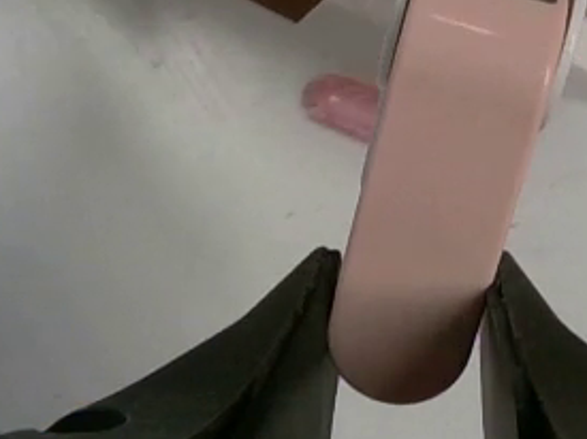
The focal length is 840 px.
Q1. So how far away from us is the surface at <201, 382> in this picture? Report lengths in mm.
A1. About 91 mm from the camera.

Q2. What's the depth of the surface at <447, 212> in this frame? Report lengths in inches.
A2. It's about 4.7 in away.

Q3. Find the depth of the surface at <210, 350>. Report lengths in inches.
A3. Estimated at 4.0 in.

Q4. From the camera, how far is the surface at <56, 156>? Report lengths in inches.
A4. That's 13.0 in.

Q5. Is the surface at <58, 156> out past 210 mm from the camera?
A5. yes

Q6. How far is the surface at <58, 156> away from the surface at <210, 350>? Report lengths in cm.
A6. That's roughly 24.6 cm.

